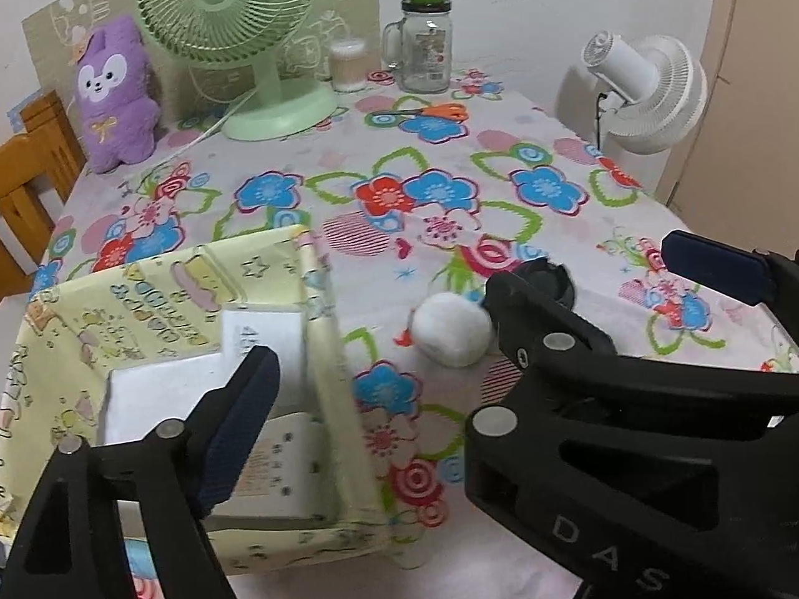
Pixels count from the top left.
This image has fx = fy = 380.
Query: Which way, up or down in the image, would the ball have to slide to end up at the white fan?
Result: Up.
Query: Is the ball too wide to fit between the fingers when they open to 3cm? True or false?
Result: True.
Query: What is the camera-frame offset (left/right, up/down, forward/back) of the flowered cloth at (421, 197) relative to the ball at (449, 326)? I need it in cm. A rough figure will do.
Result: Left 1cm, up 10cm and forward 12cm.
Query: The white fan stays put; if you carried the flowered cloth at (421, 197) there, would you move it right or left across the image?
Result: Right.
